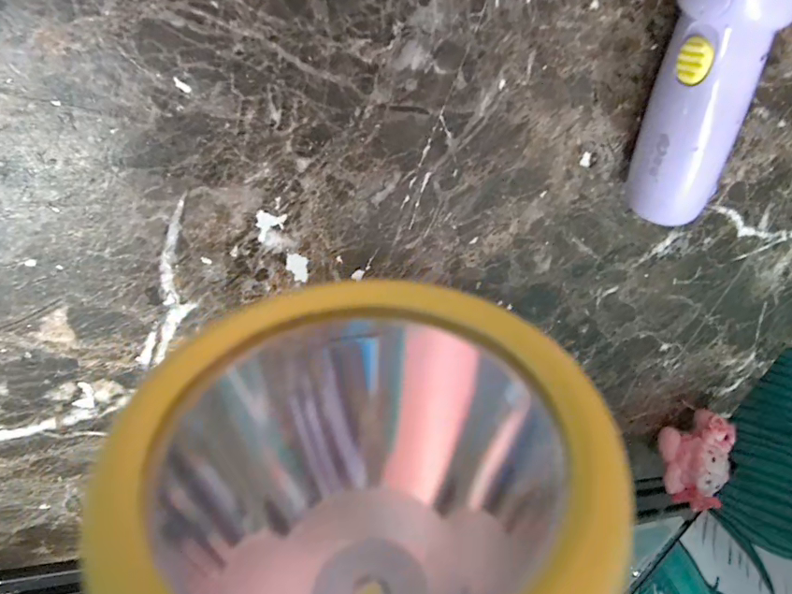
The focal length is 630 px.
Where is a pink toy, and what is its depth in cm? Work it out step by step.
Location: (693, 455)
Opposite edges: (661, 455), (729, 465)
Apparent size = sqrt((729 - 661)^2 + (465 - 455)^2) = 69 px
True size ≈ 5.1 cm
Depth = focal length * true size / apparent size = 630 * 5.1 / 69 = 46.6 cm
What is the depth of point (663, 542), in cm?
62.6
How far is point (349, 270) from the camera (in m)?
0.262
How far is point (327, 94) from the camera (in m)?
0.215
